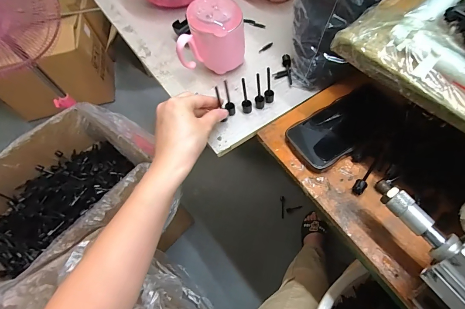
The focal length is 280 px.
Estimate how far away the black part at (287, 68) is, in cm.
46.5
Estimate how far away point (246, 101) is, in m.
0.40
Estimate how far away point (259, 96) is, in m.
0.40
